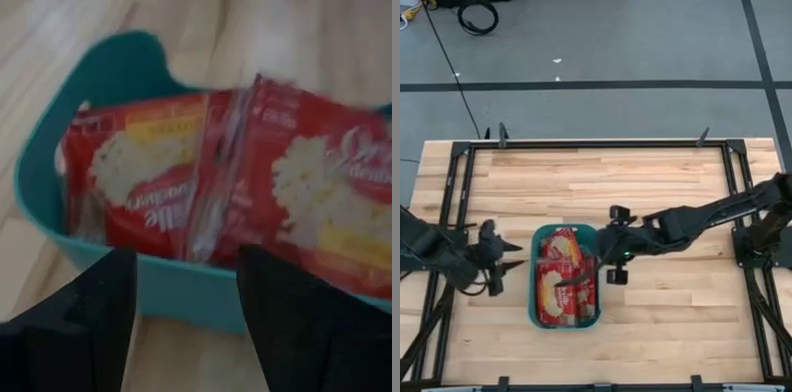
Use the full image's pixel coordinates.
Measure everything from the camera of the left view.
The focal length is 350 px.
What's the sideways correction so the jaws line up with the bags @ (x=332, y=207)? Measure in centimetres. Round it. Just the number. Use signs: + is left. -> -8
